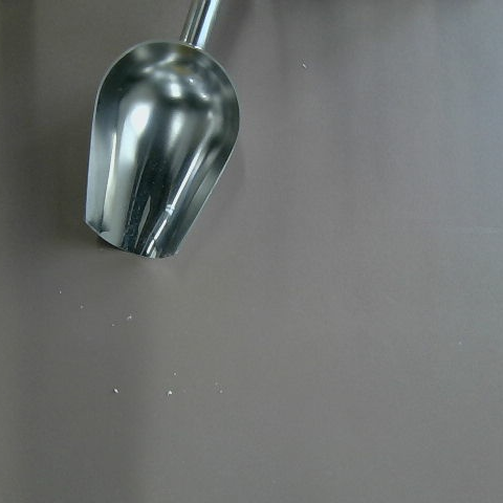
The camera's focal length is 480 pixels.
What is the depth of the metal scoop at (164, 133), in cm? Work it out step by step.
Real size ≈ 14.7 cm
Opposite edges: (152, 258), (173, 42)
Apparent size = sqrt((173 - 152)^2 + (258 - 42)^2) = 217 px
Depth = focal length * real size / apparent size = 480 * 14.7 / 217 = 32.5 cm
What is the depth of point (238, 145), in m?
0.360
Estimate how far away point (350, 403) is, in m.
0.365
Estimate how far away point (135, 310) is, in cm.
35.8
